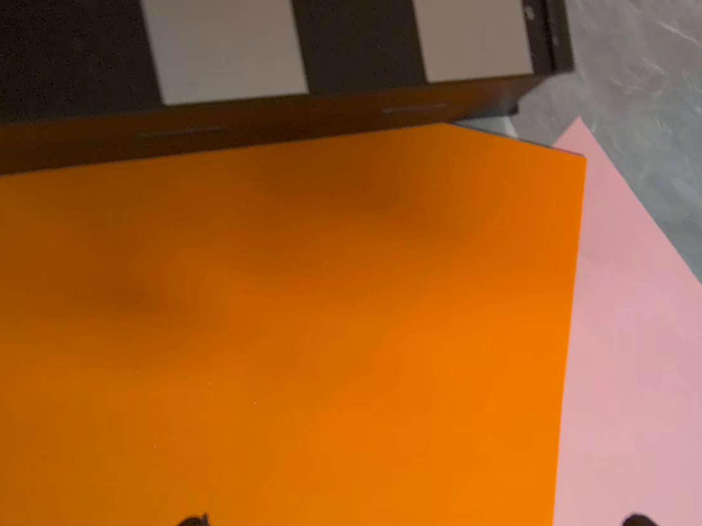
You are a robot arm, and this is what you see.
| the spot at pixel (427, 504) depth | 6 inches. |
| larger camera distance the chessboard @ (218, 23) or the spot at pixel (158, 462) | The spot at pixel (158, 462). |
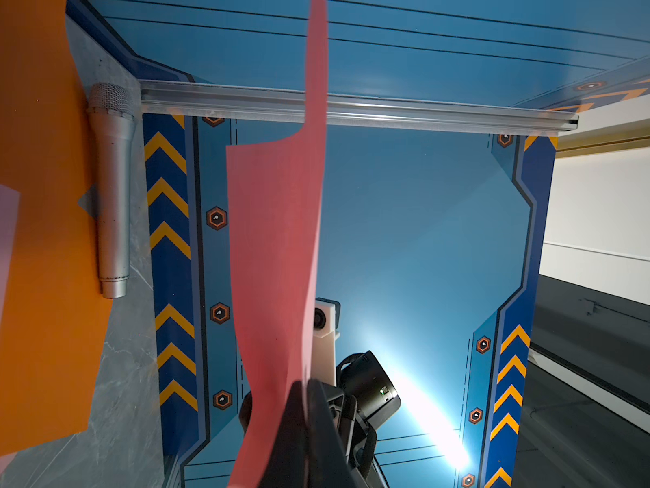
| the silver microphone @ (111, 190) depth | 12 inches. |
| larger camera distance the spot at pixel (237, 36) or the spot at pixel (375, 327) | The spot at pixel (375, 327). |
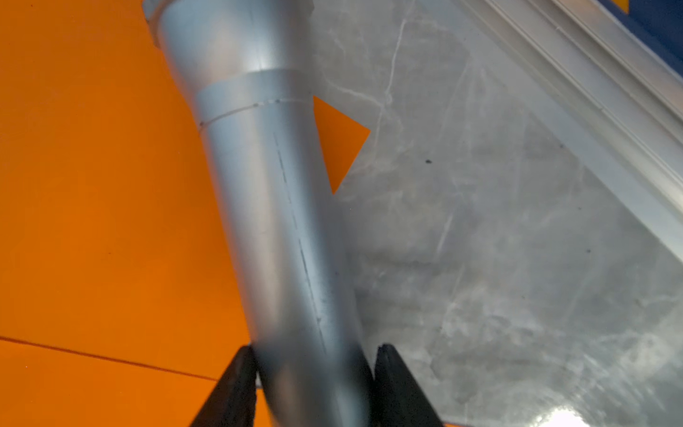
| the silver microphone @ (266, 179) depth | 3 inches. |
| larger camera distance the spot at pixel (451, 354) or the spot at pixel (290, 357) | The spot at pixel (451, 354). |
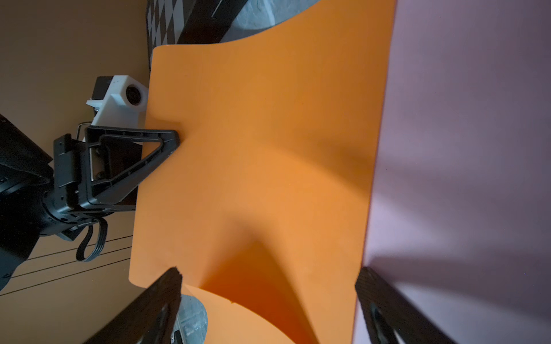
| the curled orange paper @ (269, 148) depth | 5 inches. |
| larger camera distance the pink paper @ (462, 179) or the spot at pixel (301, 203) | The spot at pixel (301, 203). |
